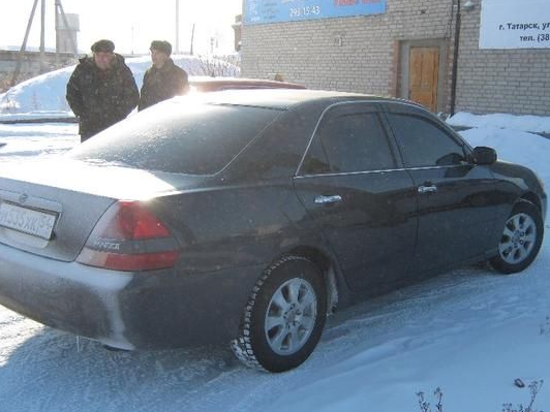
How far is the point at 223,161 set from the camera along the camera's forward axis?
352 centimetres

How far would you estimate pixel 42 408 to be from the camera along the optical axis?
3172 millimetres

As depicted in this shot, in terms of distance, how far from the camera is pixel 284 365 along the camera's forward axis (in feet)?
11.7

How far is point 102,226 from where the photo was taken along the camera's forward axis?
3.04m

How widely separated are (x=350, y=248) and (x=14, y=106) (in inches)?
879

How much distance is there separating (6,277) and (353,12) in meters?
14.8

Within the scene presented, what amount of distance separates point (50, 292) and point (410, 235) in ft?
7.25

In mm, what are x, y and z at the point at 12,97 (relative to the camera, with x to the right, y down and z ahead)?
(-9625, -3987, 25354)

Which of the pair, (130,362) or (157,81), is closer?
(130,362)

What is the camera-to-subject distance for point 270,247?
11.2 feet

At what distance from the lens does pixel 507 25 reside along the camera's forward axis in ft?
44.3

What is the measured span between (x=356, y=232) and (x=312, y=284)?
43 cm

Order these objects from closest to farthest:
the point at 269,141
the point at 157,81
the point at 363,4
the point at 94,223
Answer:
the point at 94,223, the point at 269,141, the point at 157,81, the point at 363,4

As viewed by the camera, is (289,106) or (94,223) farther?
(289,106)

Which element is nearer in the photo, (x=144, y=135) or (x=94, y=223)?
(x=94, y=223)

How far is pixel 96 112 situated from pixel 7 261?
356 centimetres

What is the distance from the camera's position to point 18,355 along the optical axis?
12.3ft

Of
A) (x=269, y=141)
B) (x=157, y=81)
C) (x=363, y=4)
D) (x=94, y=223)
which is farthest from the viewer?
(x=363, y=4)

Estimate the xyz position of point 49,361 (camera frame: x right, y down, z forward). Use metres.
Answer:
(-1.21, 0.83, 3.67)

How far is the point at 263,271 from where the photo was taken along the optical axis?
343cm

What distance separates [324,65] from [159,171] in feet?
49.0

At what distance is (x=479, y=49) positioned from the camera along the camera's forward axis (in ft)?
46.1

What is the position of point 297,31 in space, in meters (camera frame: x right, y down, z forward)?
(0.61, -4.77, 18.69)
